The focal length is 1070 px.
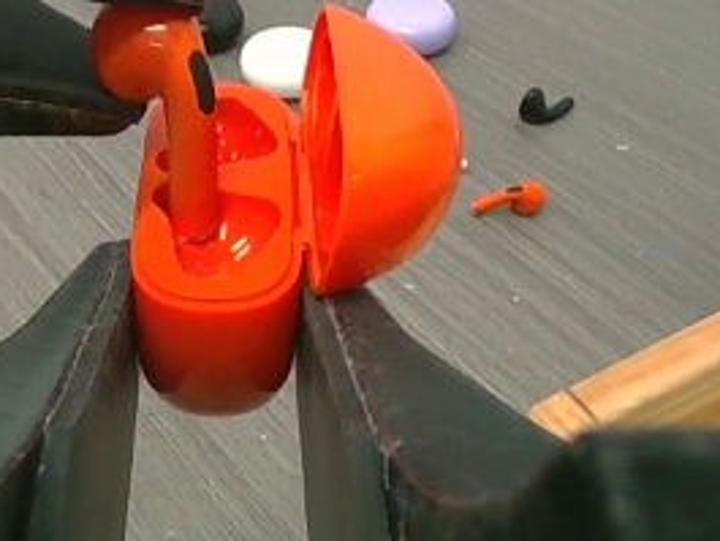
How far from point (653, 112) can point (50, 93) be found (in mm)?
466

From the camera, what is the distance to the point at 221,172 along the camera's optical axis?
0.137 metres

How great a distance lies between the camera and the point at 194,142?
0.412ft

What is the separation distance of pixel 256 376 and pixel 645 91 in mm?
471

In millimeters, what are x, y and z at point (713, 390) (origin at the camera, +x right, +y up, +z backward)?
(111, -37, -360)

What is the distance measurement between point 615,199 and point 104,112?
393 millimetres

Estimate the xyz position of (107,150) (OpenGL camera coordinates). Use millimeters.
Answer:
(-120, 57, -495)

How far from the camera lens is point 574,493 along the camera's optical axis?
40mm

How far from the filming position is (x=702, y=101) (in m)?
0.553

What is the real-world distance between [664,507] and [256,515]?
33.4 centimetres

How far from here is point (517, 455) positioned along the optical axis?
8.0 centimetres

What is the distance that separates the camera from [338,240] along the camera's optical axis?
4.59 inches

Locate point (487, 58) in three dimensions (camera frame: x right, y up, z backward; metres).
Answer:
(0.067, 0.114, -0.575)

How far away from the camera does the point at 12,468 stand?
7.3 cm

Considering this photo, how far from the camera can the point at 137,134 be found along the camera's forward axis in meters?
0.504

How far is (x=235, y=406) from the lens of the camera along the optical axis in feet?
0.434
